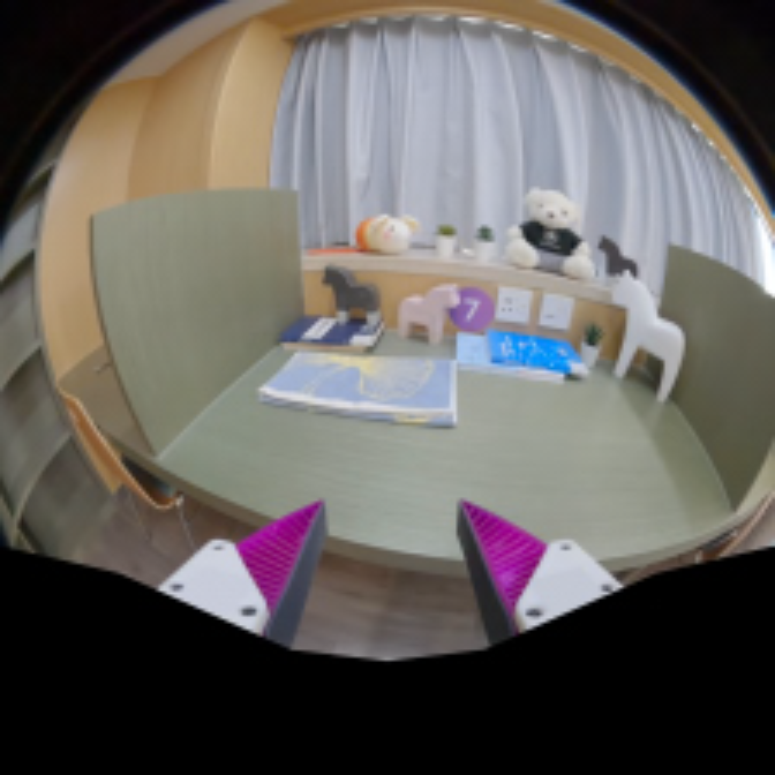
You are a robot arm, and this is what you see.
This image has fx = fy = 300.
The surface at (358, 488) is 0.0 cm above the tabletop.
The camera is 30.0 cm above the tabletop.
